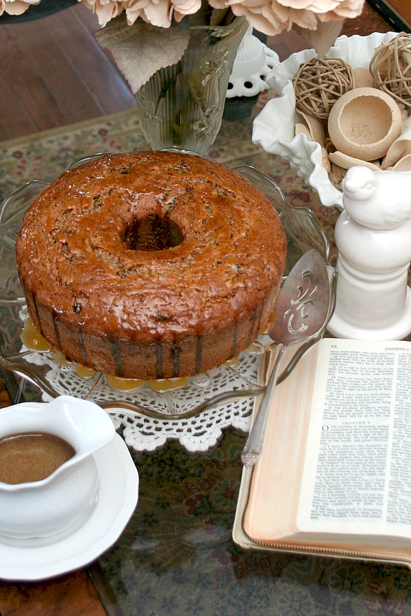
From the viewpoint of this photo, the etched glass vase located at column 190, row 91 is 1.2 m away.
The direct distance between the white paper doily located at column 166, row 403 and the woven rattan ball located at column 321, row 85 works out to 0.4 m.
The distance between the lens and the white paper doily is 1.1 m.
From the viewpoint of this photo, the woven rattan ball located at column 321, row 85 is 1.3 m away.
